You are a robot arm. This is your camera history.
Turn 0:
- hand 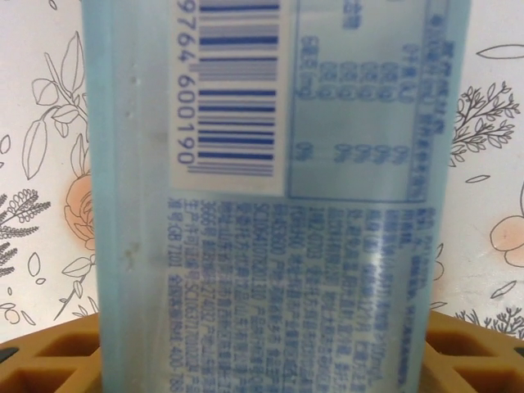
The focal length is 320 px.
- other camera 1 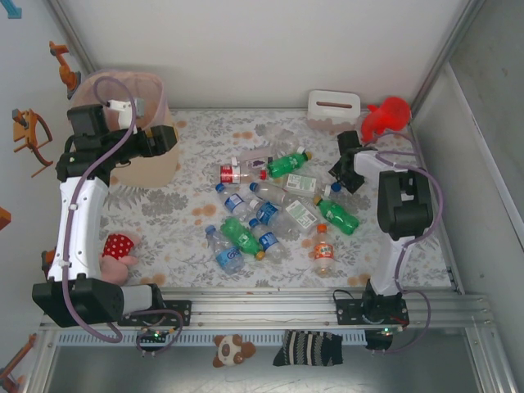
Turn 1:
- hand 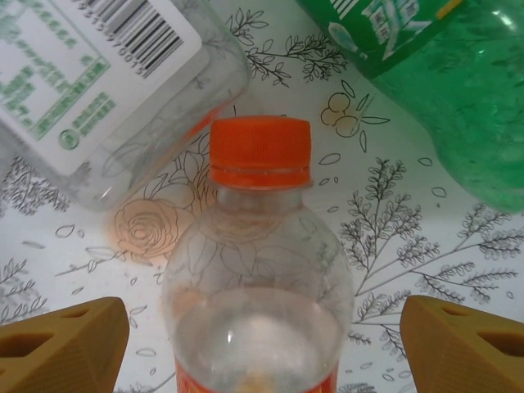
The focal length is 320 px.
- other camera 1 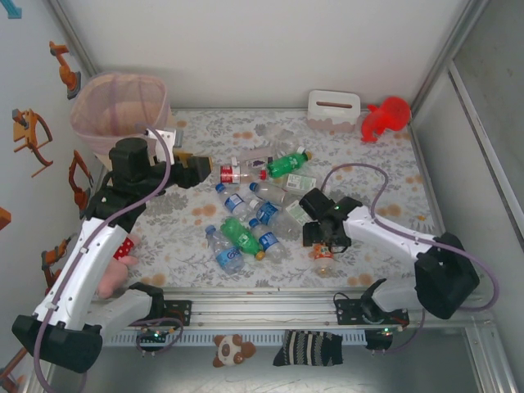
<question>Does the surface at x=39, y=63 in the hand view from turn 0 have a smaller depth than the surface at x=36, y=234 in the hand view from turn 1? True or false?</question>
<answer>True.</answer>
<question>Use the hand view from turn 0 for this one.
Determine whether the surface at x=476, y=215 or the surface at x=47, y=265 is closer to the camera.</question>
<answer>surface at x=476, y=215</answer>
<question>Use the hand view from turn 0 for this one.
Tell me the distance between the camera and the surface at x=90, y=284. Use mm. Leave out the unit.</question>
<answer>110</answer>
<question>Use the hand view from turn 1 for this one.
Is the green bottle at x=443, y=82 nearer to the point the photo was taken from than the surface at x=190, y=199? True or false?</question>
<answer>True.</answer>
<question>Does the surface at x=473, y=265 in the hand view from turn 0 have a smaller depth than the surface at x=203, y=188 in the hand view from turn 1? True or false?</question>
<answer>True.</answer>
